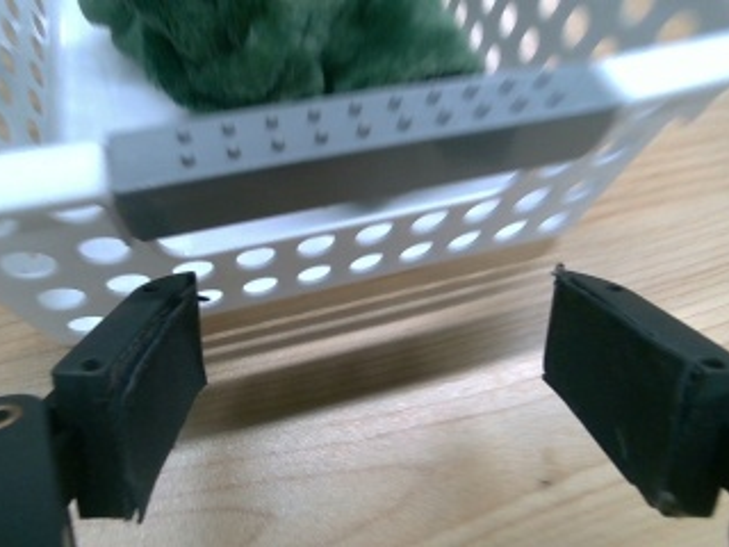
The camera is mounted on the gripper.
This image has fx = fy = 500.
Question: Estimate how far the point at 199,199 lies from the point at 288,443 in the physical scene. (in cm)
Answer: 8 cm

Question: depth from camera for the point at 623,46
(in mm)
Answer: That's 131 mm.

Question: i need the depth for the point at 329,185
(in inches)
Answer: Looks like 3 in.

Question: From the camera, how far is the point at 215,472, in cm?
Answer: I'd say 12 cm.

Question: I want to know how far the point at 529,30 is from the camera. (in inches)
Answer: That's 6 in.

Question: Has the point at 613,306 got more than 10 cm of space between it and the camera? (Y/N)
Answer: N.

